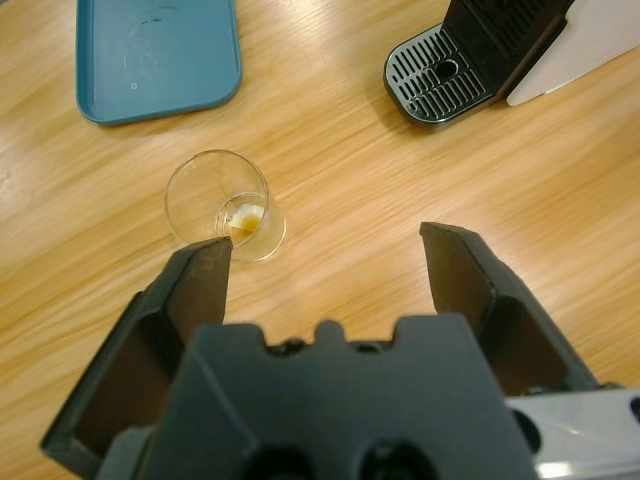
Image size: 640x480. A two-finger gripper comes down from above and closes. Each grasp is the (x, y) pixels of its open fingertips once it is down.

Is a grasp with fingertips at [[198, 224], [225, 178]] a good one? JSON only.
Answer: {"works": false, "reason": "too_narrow"}

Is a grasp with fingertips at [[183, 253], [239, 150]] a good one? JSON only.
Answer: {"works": true}

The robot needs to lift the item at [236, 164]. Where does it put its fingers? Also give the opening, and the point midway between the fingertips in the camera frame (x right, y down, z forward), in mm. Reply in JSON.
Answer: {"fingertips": [[193, 257], [265, 164]], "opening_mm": 90, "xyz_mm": [-74, -37, 226]}

